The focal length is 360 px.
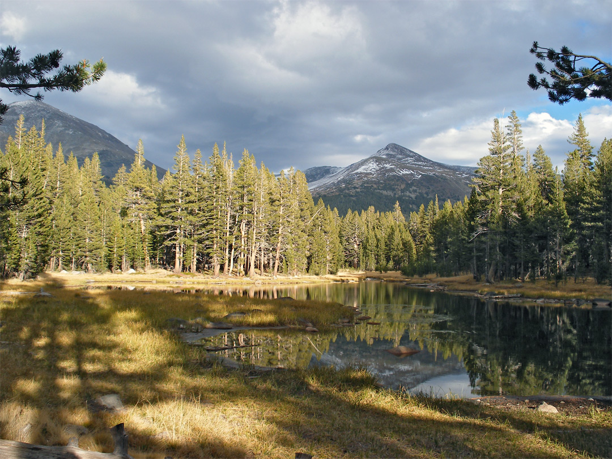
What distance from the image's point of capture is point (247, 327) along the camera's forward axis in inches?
744

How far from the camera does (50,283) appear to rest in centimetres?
3472

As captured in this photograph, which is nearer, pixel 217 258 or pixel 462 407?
pixel 462 407

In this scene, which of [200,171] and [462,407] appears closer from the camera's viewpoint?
[462,407]

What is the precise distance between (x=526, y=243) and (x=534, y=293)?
1223 centimetres

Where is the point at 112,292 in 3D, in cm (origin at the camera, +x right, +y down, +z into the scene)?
(-1415, 458, 2656)

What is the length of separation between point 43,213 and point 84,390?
46.9m

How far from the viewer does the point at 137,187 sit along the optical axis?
6738 cm

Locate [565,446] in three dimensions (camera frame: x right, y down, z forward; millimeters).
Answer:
(4435, 3710, 6203)

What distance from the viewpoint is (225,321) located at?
19.4m

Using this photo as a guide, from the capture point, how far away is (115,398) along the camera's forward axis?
6867 millimetres

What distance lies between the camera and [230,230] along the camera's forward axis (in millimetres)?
63750

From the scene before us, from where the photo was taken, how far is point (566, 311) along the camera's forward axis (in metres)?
30.2

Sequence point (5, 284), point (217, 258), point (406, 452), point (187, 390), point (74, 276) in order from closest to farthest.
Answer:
point (406, 452), point (187, 390), point (5, 284), point (74, 276), point (217, 258)

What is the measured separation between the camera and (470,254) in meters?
59.3

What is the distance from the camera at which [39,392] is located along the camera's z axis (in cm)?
681

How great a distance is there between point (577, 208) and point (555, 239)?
5419 millimetres

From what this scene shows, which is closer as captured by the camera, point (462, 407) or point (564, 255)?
point (462, 407)

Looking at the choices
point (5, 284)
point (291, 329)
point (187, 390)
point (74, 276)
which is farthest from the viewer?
point (74, 276)

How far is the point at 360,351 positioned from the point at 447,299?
27.7 m

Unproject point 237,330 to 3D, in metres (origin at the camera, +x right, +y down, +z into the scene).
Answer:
(-3.45, 5.08, 18.23)

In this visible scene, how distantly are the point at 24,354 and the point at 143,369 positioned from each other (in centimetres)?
315

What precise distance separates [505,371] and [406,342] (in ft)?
16.6
